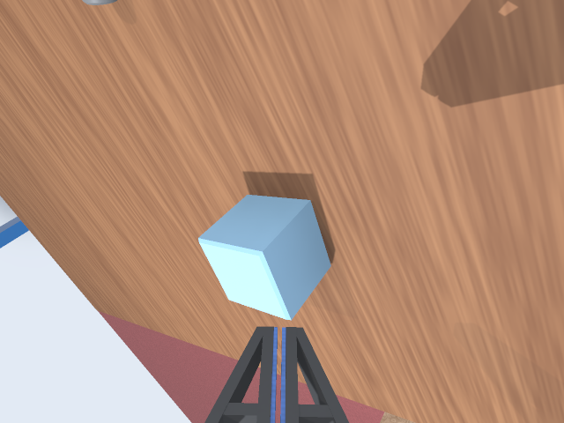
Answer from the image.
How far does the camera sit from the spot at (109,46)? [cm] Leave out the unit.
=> 19.4
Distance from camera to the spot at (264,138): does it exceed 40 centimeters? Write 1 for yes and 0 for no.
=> 0
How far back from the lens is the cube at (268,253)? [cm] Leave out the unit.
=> 15.3
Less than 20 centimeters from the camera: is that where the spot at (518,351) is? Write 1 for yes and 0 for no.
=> 1
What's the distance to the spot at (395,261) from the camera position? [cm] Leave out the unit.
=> 16.7
